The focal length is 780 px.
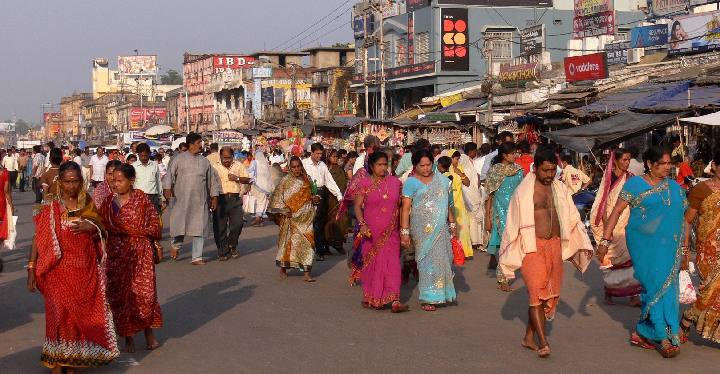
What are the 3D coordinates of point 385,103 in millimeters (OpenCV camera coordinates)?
(1179, -3935, 36775)

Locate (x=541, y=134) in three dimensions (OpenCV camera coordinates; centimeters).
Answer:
(374, -109, 1618)

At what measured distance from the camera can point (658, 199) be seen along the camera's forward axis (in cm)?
604

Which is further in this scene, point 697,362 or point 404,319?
point 404,319

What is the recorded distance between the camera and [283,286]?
9.38 m

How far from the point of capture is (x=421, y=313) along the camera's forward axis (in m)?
7.77

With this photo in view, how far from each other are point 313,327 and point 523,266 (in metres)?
2.06

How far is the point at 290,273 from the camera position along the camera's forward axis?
10523 mm

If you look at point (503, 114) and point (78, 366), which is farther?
point (503, 114)

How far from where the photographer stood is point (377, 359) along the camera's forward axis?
19.4 ft

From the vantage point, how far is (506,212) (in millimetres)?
10293

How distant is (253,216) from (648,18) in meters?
22.4

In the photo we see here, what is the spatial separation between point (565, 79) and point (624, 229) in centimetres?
2053

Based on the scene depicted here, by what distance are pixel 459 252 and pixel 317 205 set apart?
4.80 metres

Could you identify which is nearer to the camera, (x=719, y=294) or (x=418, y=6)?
(x=719, y=294)

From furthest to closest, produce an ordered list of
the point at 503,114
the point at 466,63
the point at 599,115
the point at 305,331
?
the point at 466,63 → the point at 503,114 → the point at 599,115 → the point at 305,331

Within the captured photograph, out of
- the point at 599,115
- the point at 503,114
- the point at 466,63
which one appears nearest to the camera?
the point at 599,115

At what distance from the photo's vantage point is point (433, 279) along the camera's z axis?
769 centimetres

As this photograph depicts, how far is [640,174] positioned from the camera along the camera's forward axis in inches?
520

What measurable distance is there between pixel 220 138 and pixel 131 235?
1197 inches

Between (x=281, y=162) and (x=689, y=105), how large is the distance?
36.6 ft

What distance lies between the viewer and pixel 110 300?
20.0ft

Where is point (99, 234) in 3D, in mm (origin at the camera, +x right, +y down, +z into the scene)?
(-1843, 334, 5527)
